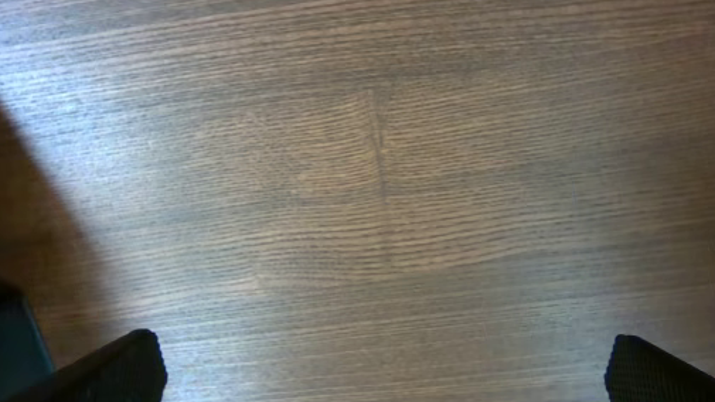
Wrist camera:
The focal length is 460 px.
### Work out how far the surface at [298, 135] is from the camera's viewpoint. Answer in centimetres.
23.6 cm.

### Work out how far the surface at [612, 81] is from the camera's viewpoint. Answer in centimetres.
22.1 cm.

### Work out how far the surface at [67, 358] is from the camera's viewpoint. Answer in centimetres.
27.9 cm.

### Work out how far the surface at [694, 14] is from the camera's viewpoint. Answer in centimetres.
21.0 cm.

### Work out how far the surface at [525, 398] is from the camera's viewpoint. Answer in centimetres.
27.6 cm.

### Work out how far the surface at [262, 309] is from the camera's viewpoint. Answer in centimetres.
26.5 cm.

